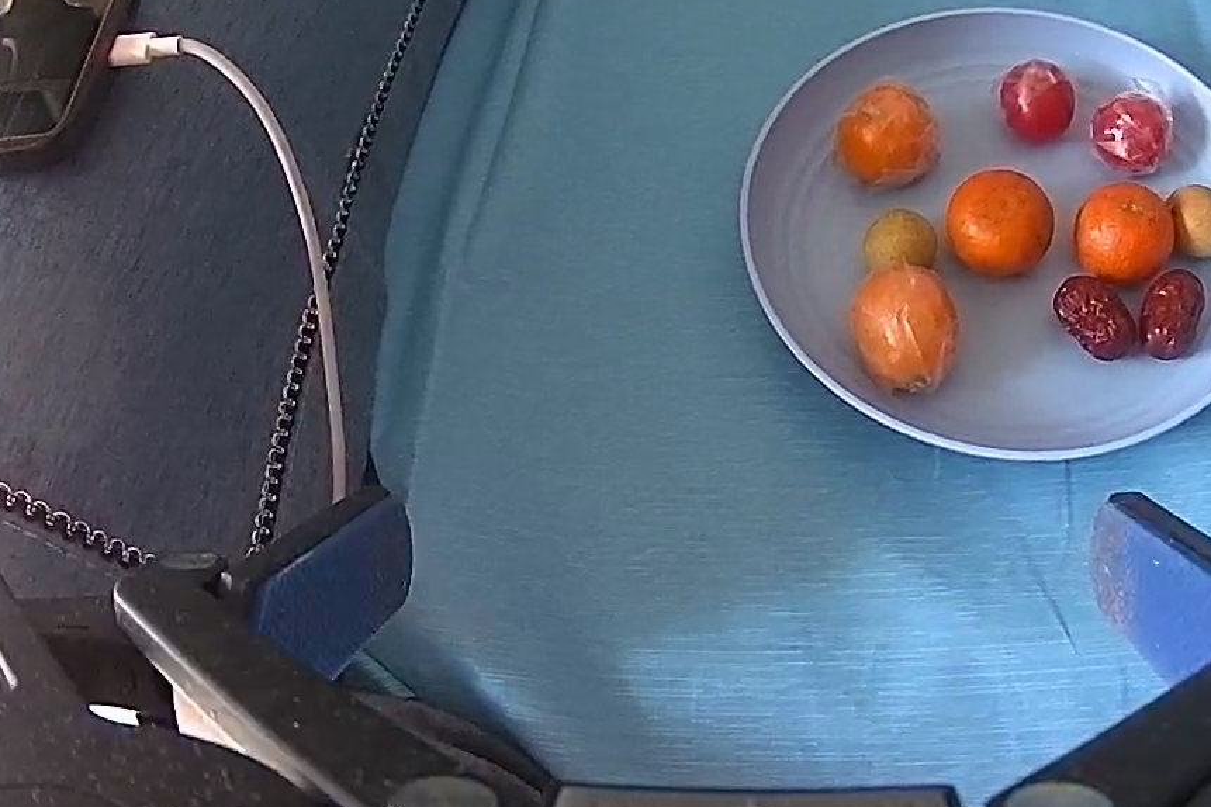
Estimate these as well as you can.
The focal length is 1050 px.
Prompt: Quick check: is the golden-brown round fruit at (x=900, y=307) too wide for fingers that open to 1 cm? (Y/N)
Response: Y

Prompt: which way must the red fruit at (x=1034, y=92) travel sideways to end up centred in the photo?
Response: left

Prompt: In image coordinates, must the golden-brown round fruit at (x=900, y=307) move up or down to reach the red fruit at (x=1034, y=92)?
Response: up

